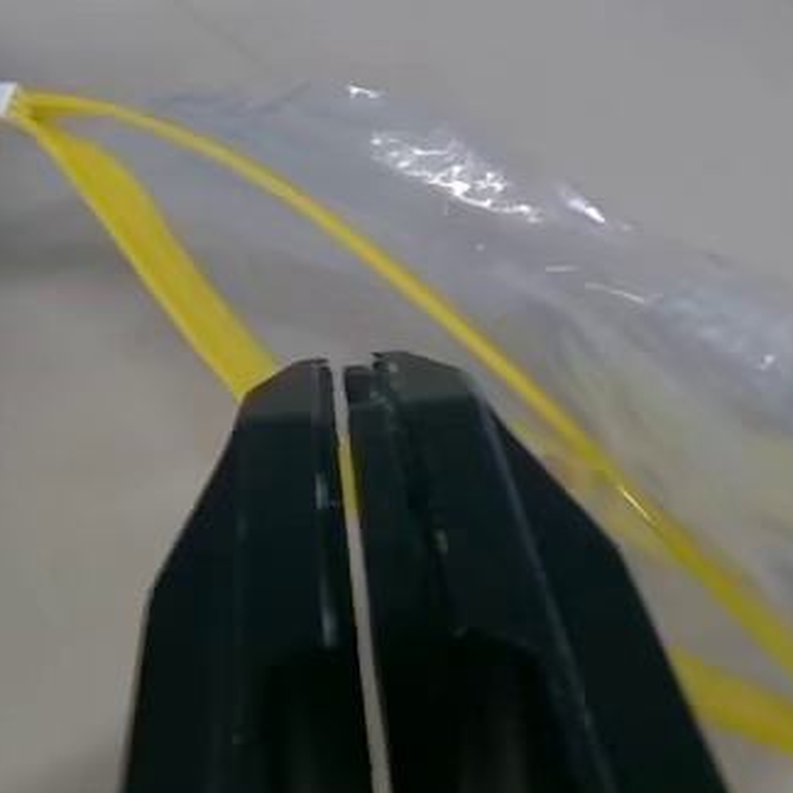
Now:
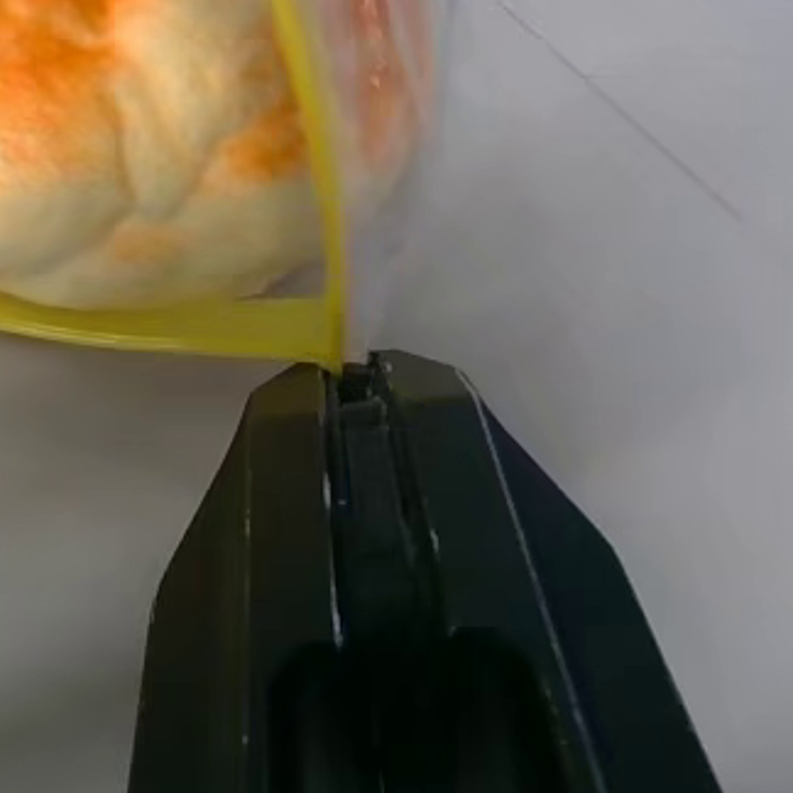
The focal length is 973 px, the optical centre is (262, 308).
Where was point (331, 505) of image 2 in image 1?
on the gripper
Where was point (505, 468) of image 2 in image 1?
on the gripper
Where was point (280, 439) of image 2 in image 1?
on the gripper
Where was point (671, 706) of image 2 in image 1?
on the gripper
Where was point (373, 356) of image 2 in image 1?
on the gripper
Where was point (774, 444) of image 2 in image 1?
out of view
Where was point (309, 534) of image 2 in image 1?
on the gripper
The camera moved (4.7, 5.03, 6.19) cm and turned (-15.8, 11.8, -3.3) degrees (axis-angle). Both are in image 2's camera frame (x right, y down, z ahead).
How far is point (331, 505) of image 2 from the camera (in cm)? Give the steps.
Same point in image 1: it moves with the camera, so can't triangulate
Depth by eye ≈ 6.9 cm
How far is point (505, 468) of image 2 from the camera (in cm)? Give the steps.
Same point in image 1: it moves with the camera, so can't triangulate
Depth by eye ≈ 7.1 cm
